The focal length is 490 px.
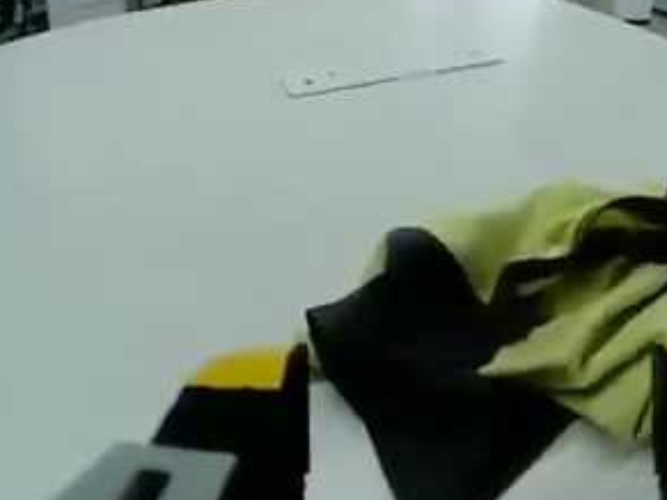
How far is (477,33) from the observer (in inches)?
27.36

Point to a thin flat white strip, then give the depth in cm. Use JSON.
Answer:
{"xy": [388, 69], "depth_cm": 56.4}

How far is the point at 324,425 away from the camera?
0.749ft

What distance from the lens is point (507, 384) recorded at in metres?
0.21

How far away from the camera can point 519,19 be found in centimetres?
76.7

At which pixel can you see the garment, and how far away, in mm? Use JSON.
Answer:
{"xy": [546, 319], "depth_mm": 237}

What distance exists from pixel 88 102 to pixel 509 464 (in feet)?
1.93

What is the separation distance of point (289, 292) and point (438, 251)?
0.349ft

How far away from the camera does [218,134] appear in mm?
457

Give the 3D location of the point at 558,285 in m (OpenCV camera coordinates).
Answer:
(0.118, 0.022, 0.240)

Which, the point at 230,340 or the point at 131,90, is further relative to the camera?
the point at 131,90

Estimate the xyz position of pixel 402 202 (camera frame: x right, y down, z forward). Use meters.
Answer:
(0.052, -0.035, 0.359)

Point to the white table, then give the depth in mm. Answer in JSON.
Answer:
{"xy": [63, 180], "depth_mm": 408}

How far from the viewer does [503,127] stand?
442 mm

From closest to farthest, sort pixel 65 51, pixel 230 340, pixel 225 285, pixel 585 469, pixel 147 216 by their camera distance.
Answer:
pixel 585 469 → pixel 230 340 → pixel 225 285 → pixel 147 216 → pixel 65 51

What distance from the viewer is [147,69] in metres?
0.62

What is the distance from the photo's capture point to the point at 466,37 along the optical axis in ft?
2.19

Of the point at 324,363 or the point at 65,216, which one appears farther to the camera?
the point at 65,216

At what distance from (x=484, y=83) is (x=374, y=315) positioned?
0.41m

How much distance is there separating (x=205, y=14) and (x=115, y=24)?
200 millimetres
